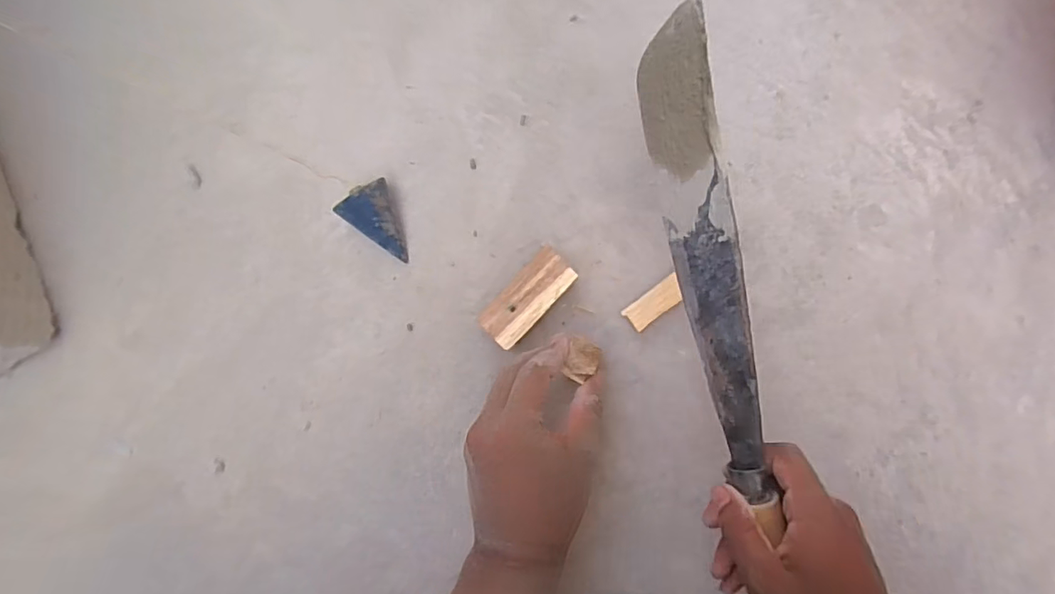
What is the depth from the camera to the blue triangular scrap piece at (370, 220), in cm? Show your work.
Edge pixels: (333, 206), (408, 261)
Physical size parallel to the image plane: about 7.6 cm
Size in the image = sqrt((408 - 333)^2 + (261 - 206)^2) = 93 px
Focal length: about 540 px
Depth = focal length * physical size / size in the image = 540 * 7.6 / 93 = 44.1 cm
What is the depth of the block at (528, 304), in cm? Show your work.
Edge pixels: (563, 259), (490, 337)
Physical size parallel to the image plane: about 8.5 cm
Size in the image = sqrt((563 - 490)^2 + (337 - 259)^2) = 107 px
Depth = focal length * physical size / size in the image = 540 * 8.5 / 107 = 42.9 cm
